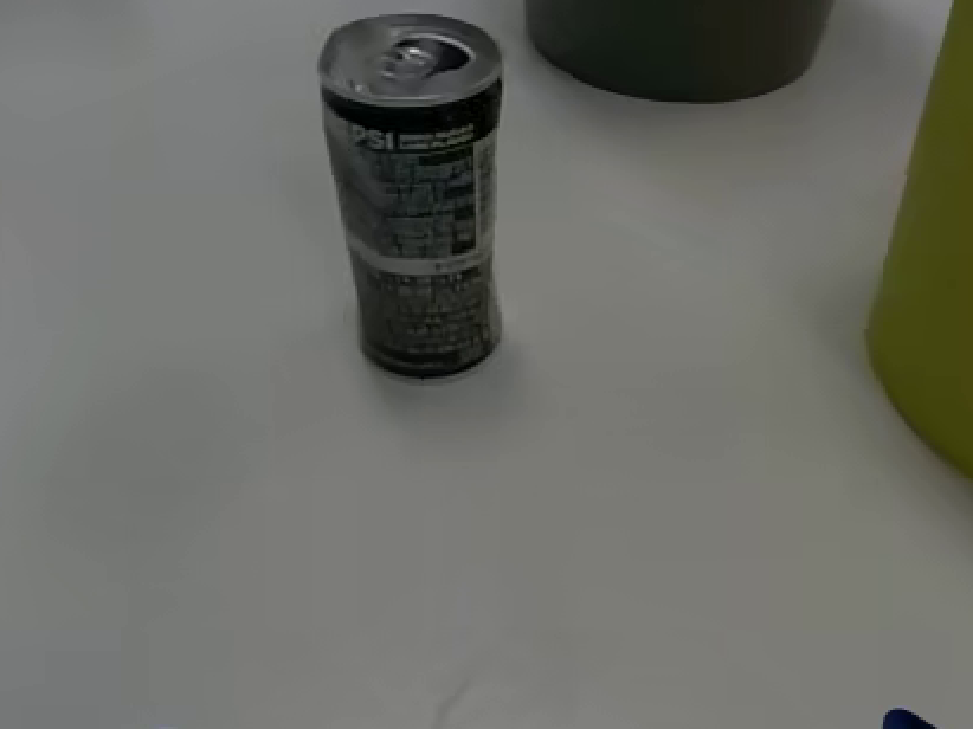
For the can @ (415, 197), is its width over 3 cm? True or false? True
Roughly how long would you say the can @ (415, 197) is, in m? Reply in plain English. Judging from the image, the can @ (415, 197) is about 0.110 m long.
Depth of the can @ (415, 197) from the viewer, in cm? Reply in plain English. The z-distance from the camera to the can @ (415, 197) is 26.2 cm.
